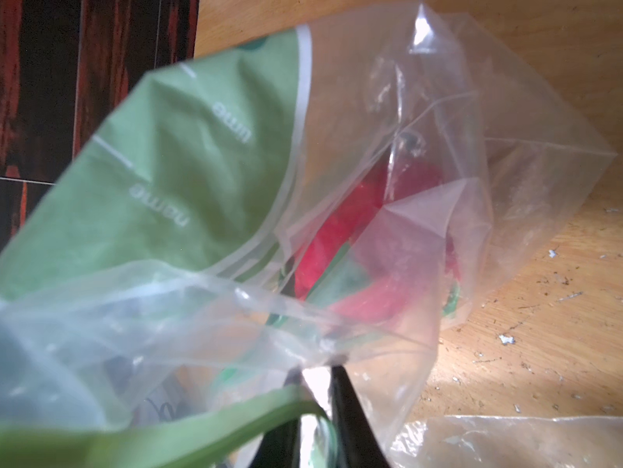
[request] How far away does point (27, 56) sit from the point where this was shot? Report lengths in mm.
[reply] Point (27, 56) sits about 397 mm away.
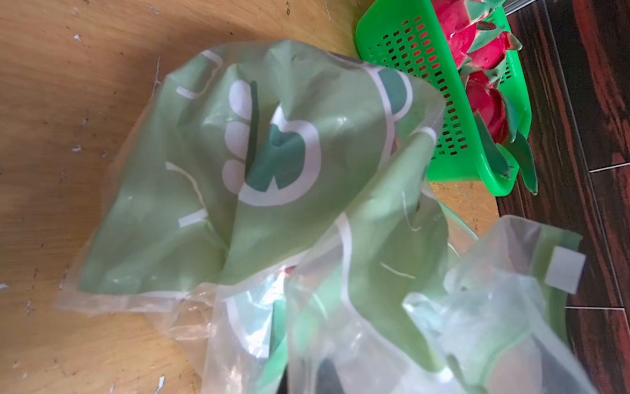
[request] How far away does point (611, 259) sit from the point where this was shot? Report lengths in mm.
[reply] Point (611, 259) sits about 572 mm away.
